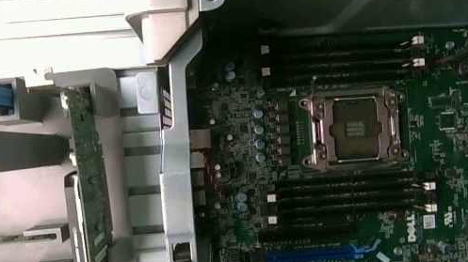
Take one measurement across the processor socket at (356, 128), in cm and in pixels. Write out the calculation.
Actual size ≈ 8.3 cm
Opposite edges: (312, 132), (398, 126)
Size in the image = √((398 - 312)² + (132 - 126)²) = 86 px
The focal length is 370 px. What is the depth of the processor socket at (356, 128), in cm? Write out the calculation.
Distance from the camera = focal length · actual size / size in the image = 370 · 8.3 / 86 = 35.7 cm
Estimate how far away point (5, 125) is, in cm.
35.9
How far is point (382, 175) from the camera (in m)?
0.353
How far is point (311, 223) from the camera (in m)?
0.354
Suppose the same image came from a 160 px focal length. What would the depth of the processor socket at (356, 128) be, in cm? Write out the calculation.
Distance from the camera = focal length · actual size / size in the image = 160 · 8.3 / 86 = 15.4 cm
